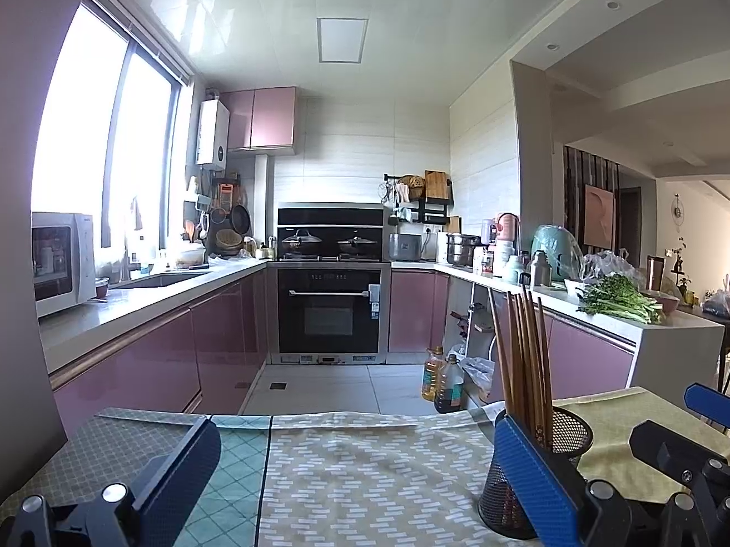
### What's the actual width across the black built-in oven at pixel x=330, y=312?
0.83 m

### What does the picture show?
A kitchen with pink cabinets, white counters and a black oven, seen past a cloth-covered table with a mesh cup of chopsticks and blue-and-black gripper parts.

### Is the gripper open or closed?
Open.

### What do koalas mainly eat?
Eucalyptus leaves.

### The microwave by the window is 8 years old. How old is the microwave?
The microwave is 8 years old.

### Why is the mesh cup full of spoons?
The mesh cup actually holds long, thin wooden sticks, not spoons.

